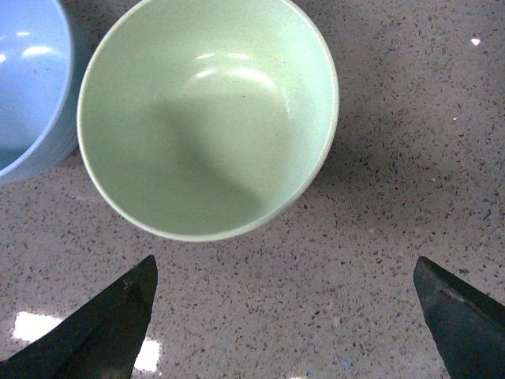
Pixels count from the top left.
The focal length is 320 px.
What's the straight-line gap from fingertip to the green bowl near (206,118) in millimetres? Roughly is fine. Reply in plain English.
The green bowl near (206,118) is 136 millimeters away.
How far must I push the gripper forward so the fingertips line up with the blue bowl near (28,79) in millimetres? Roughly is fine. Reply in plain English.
Roughly 173 millimeters ahead of the tips.
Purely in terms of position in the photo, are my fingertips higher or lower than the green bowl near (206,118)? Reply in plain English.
In the photo, the fingertips appear lower than the green bowl near (206,118).
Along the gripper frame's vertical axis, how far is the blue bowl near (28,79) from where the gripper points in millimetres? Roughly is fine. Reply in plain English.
Jog 26 millimeters up.
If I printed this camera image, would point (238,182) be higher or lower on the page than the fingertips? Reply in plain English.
In the camera image, point (238,182) appears higher than the fingertips.
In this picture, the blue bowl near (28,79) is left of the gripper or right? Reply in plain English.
Left, as far as I can tell.
